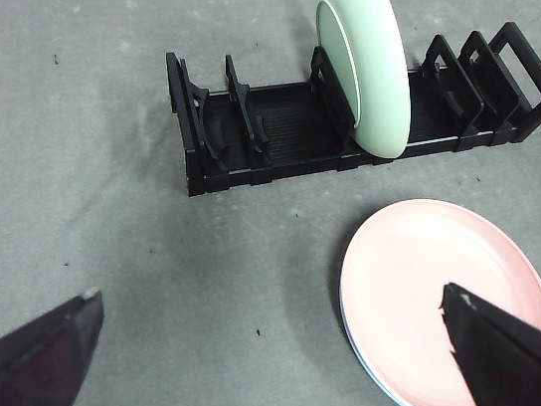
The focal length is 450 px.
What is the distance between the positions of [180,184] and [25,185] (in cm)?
14.5

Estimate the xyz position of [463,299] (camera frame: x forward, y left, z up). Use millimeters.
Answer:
(109, -46, -23)

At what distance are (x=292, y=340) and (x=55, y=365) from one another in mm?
320

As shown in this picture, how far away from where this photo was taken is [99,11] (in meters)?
0.556

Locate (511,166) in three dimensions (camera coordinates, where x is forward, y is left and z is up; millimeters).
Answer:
(526, -281, 42)

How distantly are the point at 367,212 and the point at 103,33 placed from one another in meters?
0.376

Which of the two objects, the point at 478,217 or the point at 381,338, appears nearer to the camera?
the point at 381,338

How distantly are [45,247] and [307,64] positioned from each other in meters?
0.361

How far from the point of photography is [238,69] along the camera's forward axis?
1.777 feet

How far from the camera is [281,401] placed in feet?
1.241

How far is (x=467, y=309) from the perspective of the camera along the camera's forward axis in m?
0.105

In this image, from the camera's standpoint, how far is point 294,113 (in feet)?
1.679

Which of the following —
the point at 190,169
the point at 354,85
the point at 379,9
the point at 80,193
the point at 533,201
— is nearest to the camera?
the point at 379,9

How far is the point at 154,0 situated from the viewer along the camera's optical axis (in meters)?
0.578

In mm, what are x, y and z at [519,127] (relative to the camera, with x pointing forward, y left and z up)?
(526, -291, 88)

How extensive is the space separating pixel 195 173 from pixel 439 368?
0.276 m

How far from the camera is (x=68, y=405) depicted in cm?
10.8

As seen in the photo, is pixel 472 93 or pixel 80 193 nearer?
pixel 80 193

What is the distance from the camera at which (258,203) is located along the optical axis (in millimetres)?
461

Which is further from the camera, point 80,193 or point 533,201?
point 533,201

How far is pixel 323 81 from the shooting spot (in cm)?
49.7

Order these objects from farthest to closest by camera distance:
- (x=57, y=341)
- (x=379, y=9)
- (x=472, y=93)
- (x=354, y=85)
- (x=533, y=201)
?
(x=533, y=201) > (x=472, y=93) > (x=354, y=85) > (x=379, y=9) > (x=57, y=341)

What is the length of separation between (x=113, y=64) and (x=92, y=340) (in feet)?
1.534
